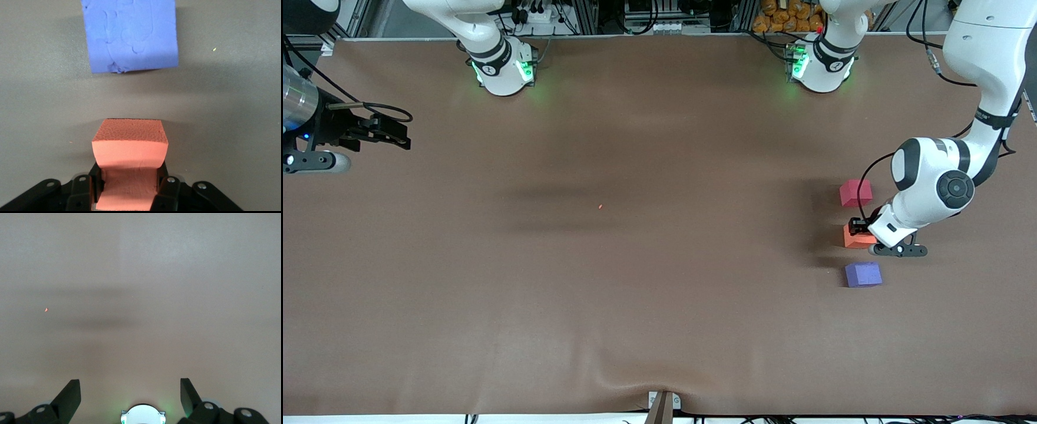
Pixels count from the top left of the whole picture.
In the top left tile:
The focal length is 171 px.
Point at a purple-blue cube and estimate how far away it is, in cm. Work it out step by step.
Pixel: (131, 35)
Endpoints: (86, 37), (176, 32)
Apparent span = √((176 - 86)² + (37 - 32)²) = 90 px
Physical span ≈ 5.9 cm
Distance = focal length · physical span / apparent span = 171 · 5.9 / 90 = 11.2 cm
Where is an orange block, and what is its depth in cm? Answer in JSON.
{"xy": [130, 147], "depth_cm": 13.0}
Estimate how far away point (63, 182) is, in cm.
20.3
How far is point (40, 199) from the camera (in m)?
0.094
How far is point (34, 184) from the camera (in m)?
0.204
